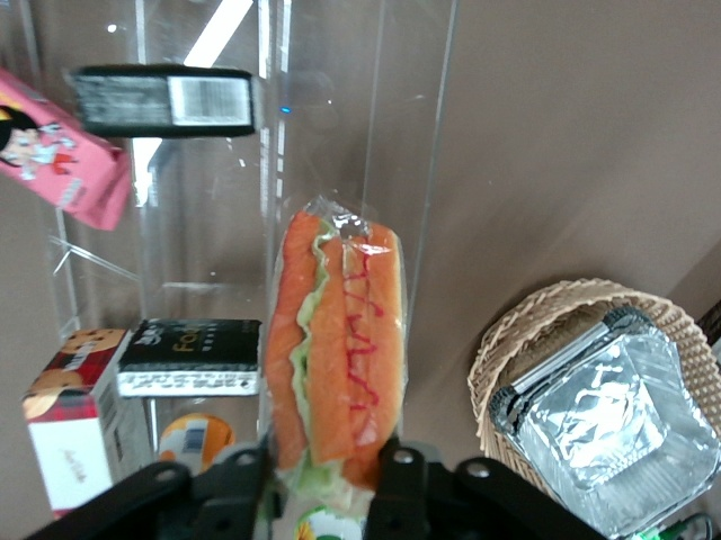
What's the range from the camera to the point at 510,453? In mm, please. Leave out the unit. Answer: 424
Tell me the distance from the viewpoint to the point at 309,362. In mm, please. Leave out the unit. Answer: 135
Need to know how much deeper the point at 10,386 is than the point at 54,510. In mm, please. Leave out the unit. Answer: 82
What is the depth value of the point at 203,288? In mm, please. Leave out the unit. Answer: 366
